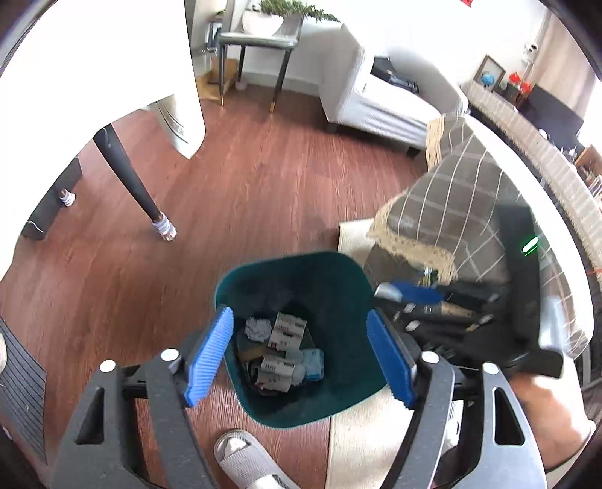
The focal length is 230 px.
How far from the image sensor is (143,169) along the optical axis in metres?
0.701

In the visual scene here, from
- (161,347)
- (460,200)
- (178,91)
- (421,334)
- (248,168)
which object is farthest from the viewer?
(248,168)

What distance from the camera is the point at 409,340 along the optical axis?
0.274ft

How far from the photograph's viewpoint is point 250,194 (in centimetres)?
74.5

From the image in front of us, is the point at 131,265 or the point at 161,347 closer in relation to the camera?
the point at 161,347

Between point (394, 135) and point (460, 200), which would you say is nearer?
point (460, 200)

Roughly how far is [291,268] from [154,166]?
737mm

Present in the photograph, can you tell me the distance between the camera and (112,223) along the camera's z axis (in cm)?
56.0

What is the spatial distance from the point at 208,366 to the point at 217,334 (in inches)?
0.69

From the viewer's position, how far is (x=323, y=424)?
43.3 cm

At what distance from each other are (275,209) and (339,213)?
222mm

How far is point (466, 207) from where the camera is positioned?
0.753 ft

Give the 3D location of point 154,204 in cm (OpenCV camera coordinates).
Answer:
(-35.2, -10.9, 47.5)

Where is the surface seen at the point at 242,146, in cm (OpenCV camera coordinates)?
(-23.6, -42.7, 87.6)

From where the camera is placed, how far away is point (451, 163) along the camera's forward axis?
234 millimetres

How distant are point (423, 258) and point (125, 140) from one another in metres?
1.223

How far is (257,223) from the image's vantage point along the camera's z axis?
0.688m

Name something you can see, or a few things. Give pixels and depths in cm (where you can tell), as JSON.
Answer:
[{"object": "grey slipper", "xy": [252, 462]}, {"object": "dark teal trash bin", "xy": [338, 394]}, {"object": "beige rug", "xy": [361, 443], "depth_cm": 40.9}]
